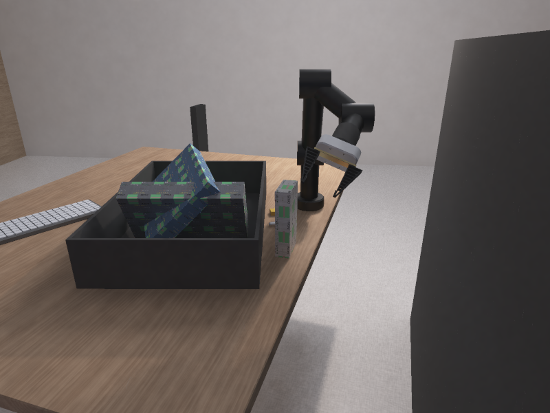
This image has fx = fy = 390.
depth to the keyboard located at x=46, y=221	114 cm.
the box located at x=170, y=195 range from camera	92 cm.
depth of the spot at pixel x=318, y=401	152 cm.
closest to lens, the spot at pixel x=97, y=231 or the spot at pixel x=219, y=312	The spot at pixel x=219, y=312.
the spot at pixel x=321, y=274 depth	236 cm.
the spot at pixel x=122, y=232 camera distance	108 cm.
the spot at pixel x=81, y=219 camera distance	118 cm.
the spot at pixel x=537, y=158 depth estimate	50 cm.
